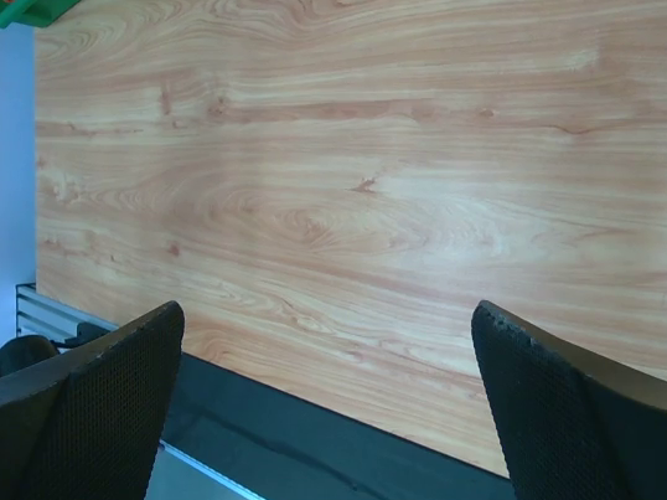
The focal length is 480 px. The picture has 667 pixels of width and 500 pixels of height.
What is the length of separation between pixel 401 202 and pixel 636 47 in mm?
182

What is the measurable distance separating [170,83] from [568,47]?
408 millimetres

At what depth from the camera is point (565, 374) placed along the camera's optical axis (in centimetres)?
9.3

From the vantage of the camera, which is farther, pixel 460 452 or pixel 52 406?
pixel 460 452

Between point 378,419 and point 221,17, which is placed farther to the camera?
point 221,17

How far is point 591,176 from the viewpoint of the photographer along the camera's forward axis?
0.304 meters

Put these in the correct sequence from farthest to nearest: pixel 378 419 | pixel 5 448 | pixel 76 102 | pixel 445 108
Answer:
1. pixel 76 102
2. pixel 378 419
3. pixel 445 108
4. pixel 5 448

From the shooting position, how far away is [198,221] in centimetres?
52.3

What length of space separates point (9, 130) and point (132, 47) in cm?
32.3

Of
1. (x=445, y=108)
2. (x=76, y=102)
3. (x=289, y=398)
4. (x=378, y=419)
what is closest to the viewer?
(x=445, y=108)

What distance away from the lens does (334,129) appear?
1.357 feet

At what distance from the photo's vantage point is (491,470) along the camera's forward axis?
357 mm

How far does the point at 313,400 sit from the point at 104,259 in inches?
14.39

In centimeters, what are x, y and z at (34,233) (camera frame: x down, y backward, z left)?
(-2.7, -79.6, 50.2)

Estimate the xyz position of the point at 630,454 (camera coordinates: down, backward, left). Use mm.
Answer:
(31, -72, -45)

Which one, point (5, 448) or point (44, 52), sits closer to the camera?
point (5, 448)

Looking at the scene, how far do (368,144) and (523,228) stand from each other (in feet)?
0.462

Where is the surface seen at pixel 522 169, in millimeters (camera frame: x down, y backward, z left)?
(-55, -328, -129)

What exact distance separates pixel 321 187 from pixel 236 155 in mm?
112

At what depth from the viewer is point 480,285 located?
0.351 metres

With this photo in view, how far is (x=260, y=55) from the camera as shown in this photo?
1.490 ft

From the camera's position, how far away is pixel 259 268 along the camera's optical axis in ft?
1.562

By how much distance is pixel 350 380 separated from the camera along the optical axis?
1.392 feet
